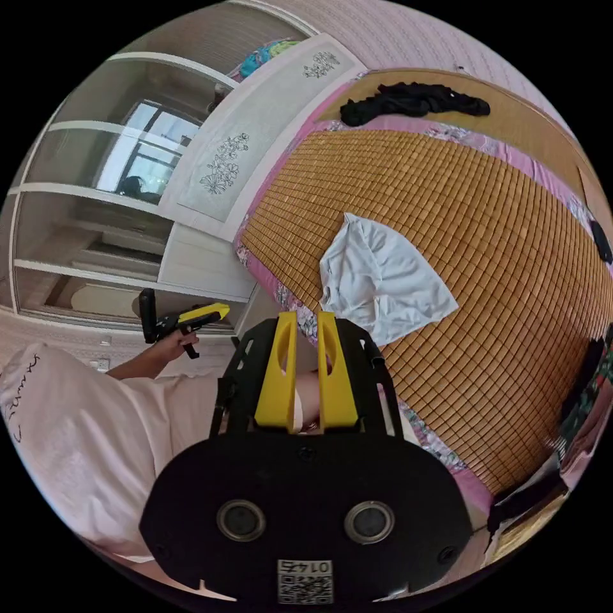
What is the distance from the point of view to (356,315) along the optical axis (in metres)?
0.48
